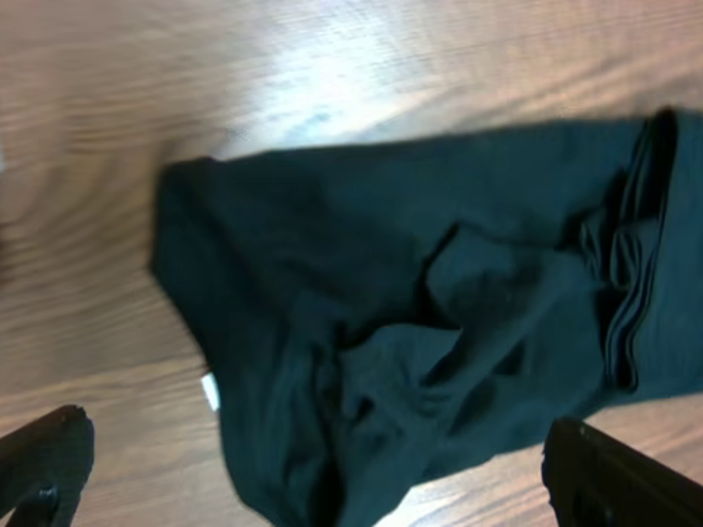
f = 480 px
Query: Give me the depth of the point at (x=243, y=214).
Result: 262 millimeters
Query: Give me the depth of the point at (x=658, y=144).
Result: 303 millimeters
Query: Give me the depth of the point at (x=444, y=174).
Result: 283 millimeters
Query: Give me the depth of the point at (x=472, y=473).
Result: 356 millimeters
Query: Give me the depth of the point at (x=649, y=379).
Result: 327 millimeters
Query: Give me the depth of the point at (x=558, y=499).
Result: 93 millimeters
